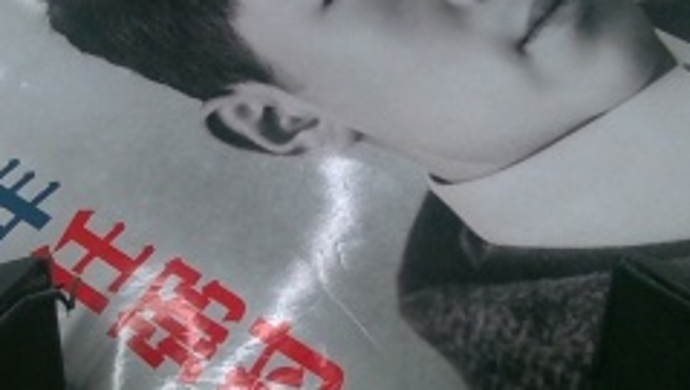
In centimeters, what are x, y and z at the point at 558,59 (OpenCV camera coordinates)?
(4.4, -2.8, 14.1)

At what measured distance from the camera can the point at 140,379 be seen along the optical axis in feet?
0.308

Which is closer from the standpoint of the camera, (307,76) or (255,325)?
(255,325)

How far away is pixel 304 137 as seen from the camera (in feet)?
0.406

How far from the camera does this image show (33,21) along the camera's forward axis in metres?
0.135

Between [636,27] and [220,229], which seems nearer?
[220,229]

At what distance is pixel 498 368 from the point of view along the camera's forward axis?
10.1 cm

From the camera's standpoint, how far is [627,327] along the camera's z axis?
85mm

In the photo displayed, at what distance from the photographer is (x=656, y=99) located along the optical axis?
0.136m

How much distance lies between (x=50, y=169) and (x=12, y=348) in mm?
54

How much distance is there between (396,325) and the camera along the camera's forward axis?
0.341 feet

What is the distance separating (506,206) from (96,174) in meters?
0.076

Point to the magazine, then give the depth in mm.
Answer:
(342,195), 117 mm

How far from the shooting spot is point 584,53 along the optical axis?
142 mm

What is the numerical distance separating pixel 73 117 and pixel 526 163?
8.9 cm

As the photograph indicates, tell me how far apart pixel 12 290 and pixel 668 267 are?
8.3 centimetres

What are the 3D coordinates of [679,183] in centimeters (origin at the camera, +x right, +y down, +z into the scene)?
(5.7, -0.2, 11.6)

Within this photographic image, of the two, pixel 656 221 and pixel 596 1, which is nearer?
pixel 656 221
